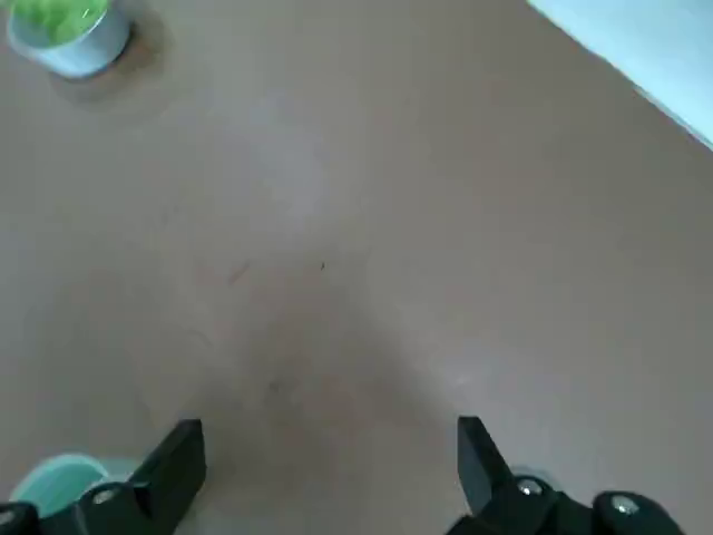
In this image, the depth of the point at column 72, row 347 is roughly 37.2cm.
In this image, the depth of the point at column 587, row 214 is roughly 33.5cm.
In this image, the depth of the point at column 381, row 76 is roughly 41.3cm.
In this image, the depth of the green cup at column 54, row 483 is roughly 26.7cm.
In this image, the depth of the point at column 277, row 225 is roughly 37.8cm.
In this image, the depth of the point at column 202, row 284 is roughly 37.1cm.
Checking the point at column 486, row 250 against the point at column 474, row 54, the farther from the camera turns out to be the point at column 474, row 54.
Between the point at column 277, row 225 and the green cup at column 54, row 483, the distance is 23.6cm.
